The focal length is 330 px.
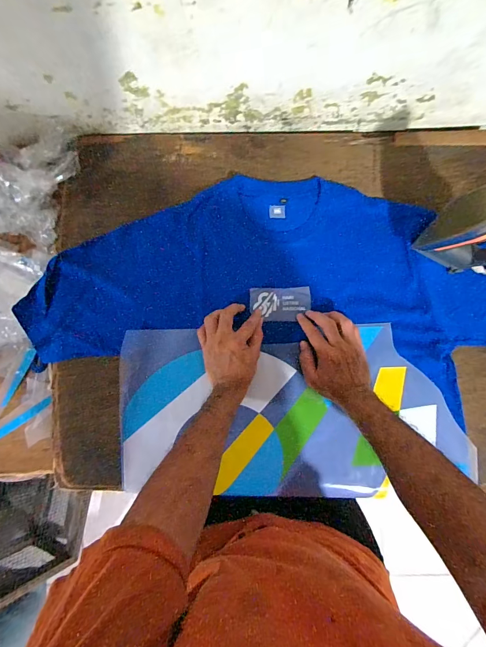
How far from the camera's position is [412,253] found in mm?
569

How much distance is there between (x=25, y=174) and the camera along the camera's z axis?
57.8 centimetres

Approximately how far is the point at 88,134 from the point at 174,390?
0.48m

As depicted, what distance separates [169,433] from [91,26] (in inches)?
22.28

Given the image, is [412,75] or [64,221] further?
[64,221]

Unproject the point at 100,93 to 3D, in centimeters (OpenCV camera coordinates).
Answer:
(-22.3, -36.0, 52.7)

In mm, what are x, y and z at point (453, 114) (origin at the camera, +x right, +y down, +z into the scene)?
(366, -362, 588)

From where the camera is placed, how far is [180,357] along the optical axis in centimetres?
56.4

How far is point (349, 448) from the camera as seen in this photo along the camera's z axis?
53.1 cm

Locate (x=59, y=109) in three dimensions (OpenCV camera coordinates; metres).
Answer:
(-0.297, -0.346, 0.544)

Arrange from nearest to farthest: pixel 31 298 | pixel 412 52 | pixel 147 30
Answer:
pixel 147 30
pixel 412 52
pixel 31 298

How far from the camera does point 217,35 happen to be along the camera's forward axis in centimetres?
43.6

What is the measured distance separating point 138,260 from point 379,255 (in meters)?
0.42

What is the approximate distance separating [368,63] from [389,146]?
153 millimetres

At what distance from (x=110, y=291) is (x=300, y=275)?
33.3cm

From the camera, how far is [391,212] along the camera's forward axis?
0.57m

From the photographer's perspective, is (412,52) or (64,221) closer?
(412,52)

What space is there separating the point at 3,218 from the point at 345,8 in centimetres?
58.5

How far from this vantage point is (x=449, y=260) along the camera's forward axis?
21.79 inches

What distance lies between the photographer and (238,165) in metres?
0.59

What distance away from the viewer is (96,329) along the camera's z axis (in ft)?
1.83

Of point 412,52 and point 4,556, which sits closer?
point 412,52

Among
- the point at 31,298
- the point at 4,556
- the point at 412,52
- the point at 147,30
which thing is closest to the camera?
the point at 147,30
